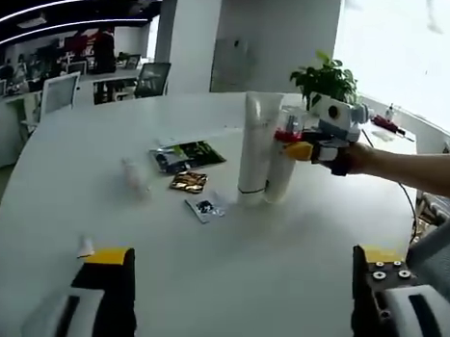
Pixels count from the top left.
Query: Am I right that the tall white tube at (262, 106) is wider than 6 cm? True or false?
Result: false
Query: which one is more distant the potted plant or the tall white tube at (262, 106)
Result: potted plant
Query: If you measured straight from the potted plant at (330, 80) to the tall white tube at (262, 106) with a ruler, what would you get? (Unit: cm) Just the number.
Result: 84.8
